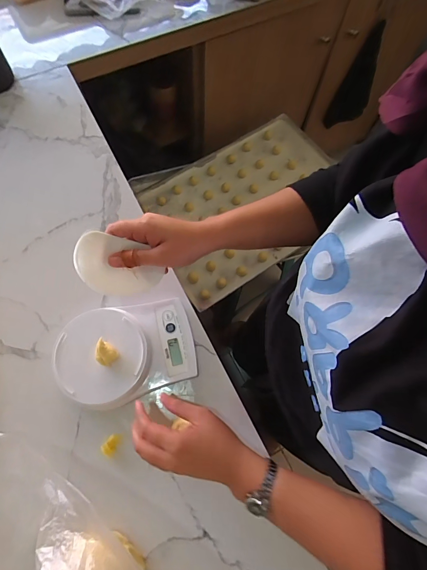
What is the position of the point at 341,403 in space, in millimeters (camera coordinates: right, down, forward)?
(92, 85, 227)

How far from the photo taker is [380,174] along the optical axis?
0.275m

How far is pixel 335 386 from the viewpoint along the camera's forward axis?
23.2 cm

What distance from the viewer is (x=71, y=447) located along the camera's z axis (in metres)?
0.427

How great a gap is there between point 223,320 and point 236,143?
2.079 feet

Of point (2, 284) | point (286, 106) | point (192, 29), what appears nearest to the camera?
point (2, 284)

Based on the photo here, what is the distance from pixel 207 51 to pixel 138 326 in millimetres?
709

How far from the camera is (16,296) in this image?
19.53 inches

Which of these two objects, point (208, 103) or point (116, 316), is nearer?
point (116, 316)

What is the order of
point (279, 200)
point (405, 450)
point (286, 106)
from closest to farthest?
1. point (405, 450)
2. point (279, 200)
3. point (286, 106)

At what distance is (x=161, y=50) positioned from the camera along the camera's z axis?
2.340ft

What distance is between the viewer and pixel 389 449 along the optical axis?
0.203m

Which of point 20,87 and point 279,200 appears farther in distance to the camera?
point 20,87

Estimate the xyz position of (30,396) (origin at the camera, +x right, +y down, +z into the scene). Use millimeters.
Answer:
(-255, 155, 442)

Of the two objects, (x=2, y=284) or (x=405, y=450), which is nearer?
(x=405, y=450)

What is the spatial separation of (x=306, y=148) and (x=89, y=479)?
98.4cm

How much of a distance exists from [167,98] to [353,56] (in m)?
0.569

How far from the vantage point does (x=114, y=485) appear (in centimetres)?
41.3

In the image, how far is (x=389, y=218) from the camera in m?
0.228

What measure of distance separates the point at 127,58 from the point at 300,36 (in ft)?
1.532

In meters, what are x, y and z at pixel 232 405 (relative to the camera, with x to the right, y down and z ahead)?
(0.027, 0.169, 0.447)

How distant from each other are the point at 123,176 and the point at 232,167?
0.475 metres

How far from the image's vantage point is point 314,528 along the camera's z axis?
1.011 ft
